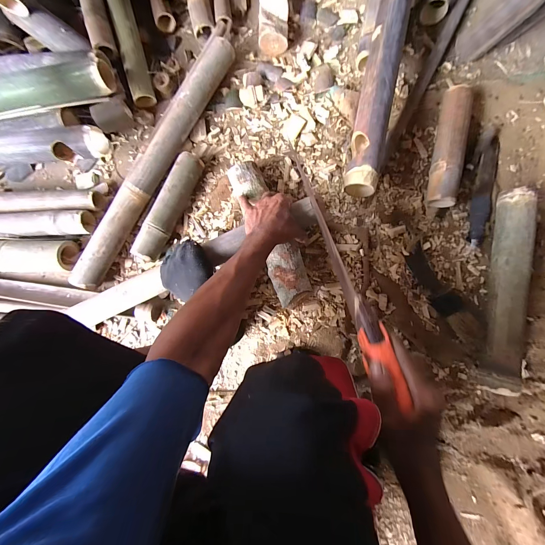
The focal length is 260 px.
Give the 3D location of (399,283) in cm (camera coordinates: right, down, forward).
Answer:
(28.4, 2.4, 57.5)

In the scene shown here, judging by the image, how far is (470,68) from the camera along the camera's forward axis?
1.994 feet

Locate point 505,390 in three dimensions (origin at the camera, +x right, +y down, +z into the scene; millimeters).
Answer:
(438, 221, 481)

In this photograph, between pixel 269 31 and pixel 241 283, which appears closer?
pixel 241 283

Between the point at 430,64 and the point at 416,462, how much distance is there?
0.784m

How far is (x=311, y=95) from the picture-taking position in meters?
0.632

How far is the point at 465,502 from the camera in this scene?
1.670ft

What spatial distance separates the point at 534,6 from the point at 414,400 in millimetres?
757

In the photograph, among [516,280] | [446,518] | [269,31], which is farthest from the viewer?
[269,31]

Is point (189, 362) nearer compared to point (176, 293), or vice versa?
point (189, 362)

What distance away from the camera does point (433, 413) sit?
0.900 ft

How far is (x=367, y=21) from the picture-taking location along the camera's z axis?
0.589m

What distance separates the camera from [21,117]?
1.946 feet

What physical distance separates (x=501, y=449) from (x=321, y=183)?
67.5 centimetres

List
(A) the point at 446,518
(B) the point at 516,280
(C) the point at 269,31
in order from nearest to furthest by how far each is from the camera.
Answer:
(A) the point at 446,518 → (B) the point at 516,280 → (C) the point at 269,31

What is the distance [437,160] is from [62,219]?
83.5 centimetres

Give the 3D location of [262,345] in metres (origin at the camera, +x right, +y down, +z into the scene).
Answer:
(-0.022, 0.164, 0.579)

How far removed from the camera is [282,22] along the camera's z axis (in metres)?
0.634

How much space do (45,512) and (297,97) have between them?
2.539 feet

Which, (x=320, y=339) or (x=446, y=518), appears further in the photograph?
(x=320, y=339)

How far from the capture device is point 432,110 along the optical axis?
23.89 inches

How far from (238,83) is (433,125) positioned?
0.485m

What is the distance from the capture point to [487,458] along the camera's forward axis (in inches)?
20.26
